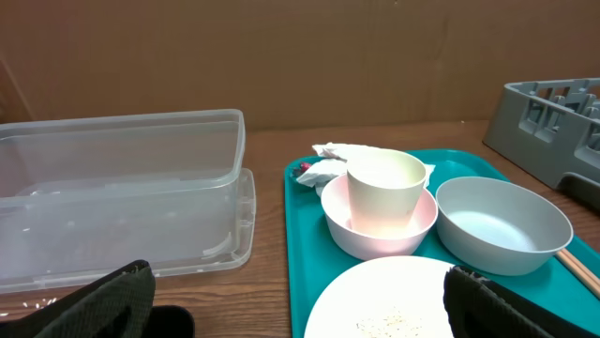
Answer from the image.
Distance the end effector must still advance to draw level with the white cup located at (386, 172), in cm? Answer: 22.1 centimeters
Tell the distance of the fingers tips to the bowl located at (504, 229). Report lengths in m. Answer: 0.340 meters
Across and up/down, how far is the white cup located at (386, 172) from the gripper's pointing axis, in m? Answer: 0.091 meters to the right / 0.073 meters down
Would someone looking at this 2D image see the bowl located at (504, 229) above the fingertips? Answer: yes
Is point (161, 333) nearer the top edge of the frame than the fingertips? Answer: no
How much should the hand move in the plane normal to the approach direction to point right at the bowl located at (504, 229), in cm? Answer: 23.1 centimeters to the right / 13.9 centimeters down
